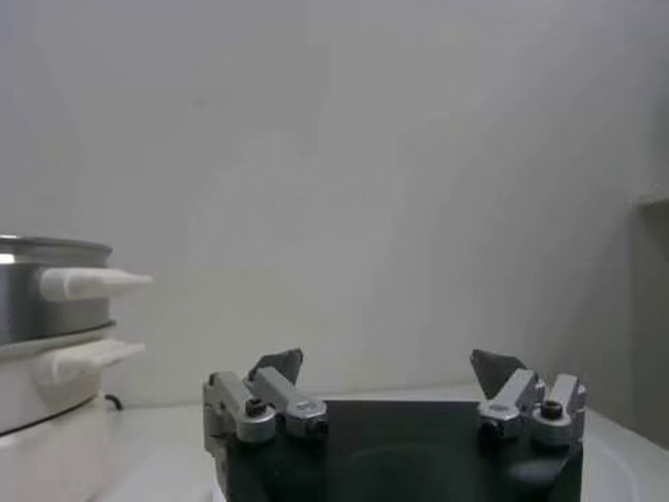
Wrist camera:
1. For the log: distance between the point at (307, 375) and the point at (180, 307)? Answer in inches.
~8.5 inches
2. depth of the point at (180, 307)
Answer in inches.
I'd say 27.2 inches.
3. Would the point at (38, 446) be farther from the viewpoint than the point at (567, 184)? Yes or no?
no
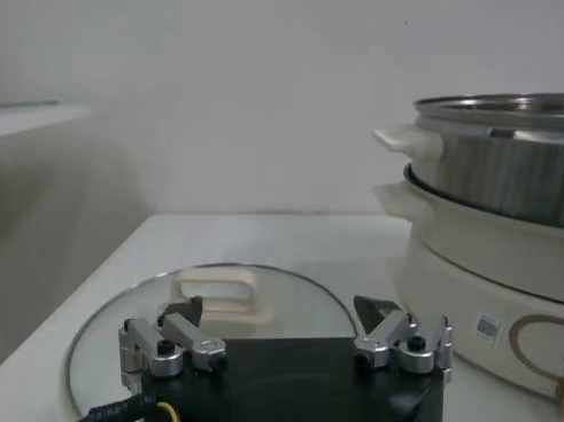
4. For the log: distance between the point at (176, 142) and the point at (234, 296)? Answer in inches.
~16.0 inches
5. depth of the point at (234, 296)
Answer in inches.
I'd say 14.4 inches.
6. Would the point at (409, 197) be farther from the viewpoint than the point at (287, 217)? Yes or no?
no
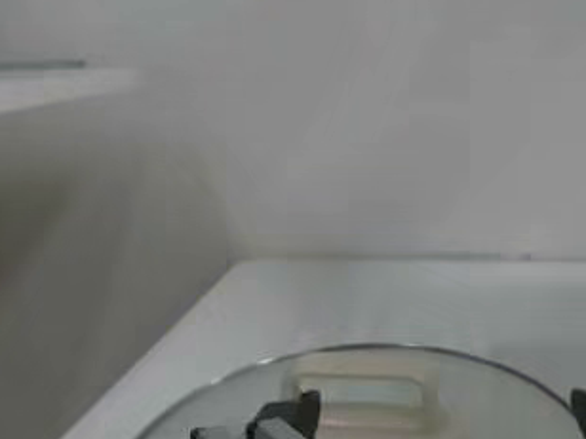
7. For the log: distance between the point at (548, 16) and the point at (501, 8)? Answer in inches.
~1.9 inches
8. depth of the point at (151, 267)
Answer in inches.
I'd say 30.4 inches.
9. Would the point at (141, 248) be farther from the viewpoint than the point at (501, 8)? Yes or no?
yes
